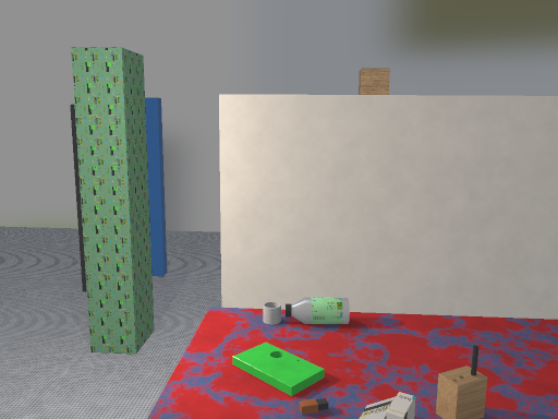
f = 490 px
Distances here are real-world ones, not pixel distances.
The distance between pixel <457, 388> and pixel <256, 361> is 356 millimetres.
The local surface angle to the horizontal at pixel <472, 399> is 90°.
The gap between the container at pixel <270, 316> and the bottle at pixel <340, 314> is 10 millimetres.
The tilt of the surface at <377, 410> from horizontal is 32°.
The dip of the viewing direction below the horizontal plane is 10°.
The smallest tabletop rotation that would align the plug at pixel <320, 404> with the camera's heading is 75°.
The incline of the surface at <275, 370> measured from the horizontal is 1°.
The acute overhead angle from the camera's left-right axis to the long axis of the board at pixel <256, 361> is 45°.
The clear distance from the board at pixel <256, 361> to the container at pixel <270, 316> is 126 millimetres.
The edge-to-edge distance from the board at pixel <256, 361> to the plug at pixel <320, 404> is 39 millimetres.
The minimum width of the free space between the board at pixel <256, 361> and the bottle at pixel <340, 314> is 128 millimetres.
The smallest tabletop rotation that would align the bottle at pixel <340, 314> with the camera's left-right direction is 0°.
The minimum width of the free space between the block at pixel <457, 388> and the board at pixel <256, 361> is 200 millimetres.
